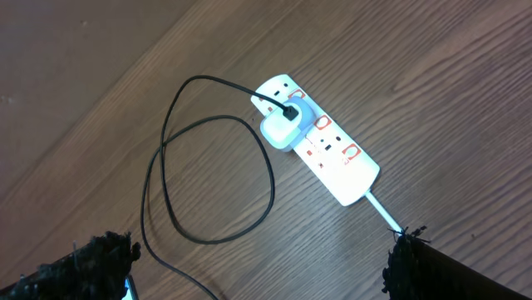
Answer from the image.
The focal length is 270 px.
- the plug near (287,124) grip opening: 3 inches
- lens-to-plug near (287,124) distance: 13 inches
